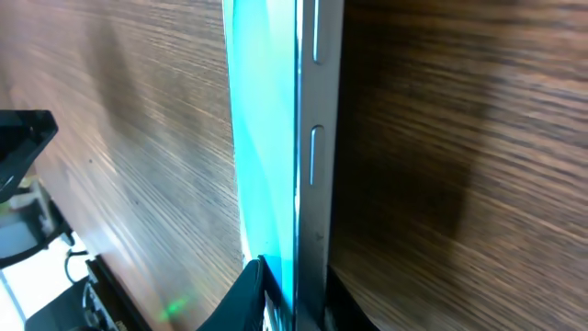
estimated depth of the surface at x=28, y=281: 242 centimetres.
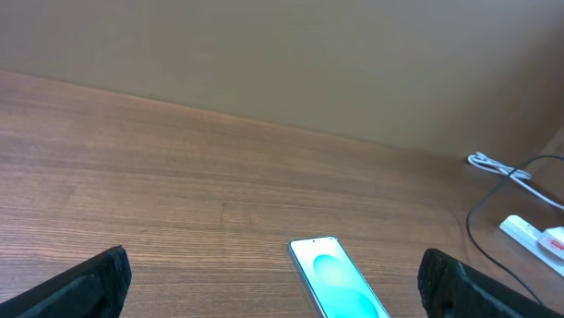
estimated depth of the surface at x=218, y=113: 61 centimetres.
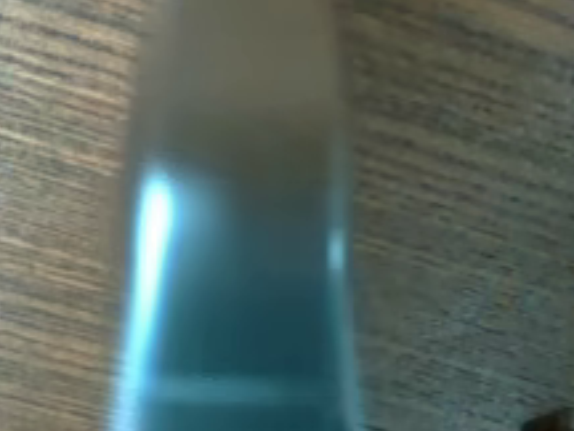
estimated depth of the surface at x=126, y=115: 10 centimetres.
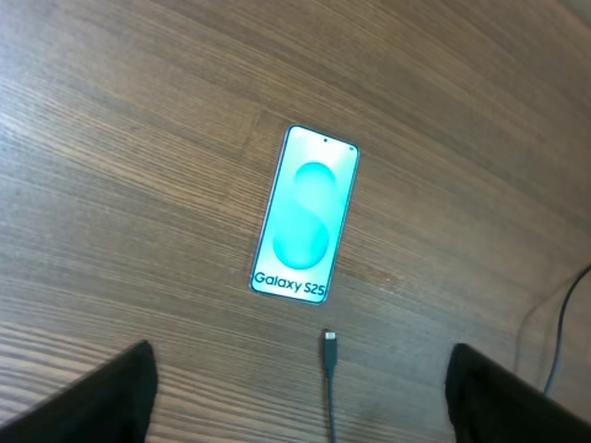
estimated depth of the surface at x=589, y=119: 48 centimetres.
